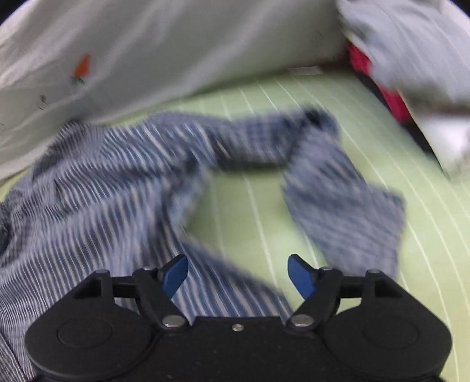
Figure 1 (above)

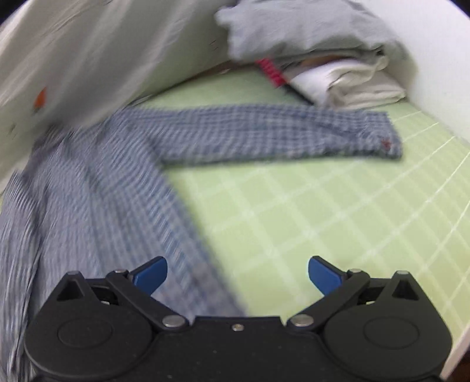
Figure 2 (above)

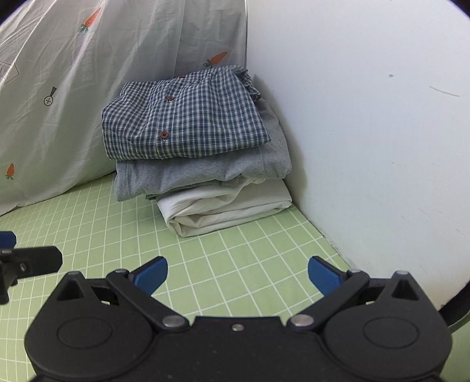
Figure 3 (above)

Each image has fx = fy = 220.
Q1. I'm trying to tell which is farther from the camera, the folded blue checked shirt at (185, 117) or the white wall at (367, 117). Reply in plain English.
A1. The folded blue checked shirt is further away.

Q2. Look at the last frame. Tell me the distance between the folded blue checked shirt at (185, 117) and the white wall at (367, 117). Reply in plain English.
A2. It's about 300 millimeters.

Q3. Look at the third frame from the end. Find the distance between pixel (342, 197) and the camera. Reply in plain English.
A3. It's 173 millimeters away.

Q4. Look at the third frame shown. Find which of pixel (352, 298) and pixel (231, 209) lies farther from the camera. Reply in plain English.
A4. Pixel (231, 209) is deeper.

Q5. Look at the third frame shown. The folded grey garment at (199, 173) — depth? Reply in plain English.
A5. The depth is 361 millimeters.

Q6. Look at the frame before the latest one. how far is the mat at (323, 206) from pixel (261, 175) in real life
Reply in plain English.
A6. Roughly 74 millimeters in a straight line.

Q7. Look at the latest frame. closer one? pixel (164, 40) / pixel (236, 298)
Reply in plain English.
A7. Should be pixel (236, 298).

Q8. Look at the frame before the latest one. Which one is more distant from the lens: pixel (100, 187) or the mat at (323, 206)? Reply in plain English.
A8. Farther: pixel (100, 187)

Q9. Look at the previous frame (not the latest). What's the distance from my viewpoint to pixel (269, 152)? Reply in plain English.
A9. Approximately 243 millimeters.

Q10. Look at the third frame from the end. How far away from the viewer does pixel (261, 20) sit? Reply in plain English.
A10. 259 millimeters from the camera.

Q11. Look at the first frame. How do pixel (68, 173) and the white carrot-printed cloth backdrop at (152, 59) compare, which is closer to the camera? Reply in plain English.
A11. Pixel (68, 173), it seems.

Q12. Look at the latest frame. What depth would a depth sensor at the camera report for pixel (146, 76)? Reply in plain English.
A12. I'd estimate 418 millimeters.

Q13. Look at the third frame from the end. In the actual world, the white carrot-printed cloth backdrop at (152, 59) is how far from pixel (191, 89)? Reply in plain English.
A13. The distance is about 96 millimeters.

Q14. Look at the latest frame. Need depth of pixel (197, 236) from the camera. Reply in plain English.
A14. Approximately 427 millimeters.

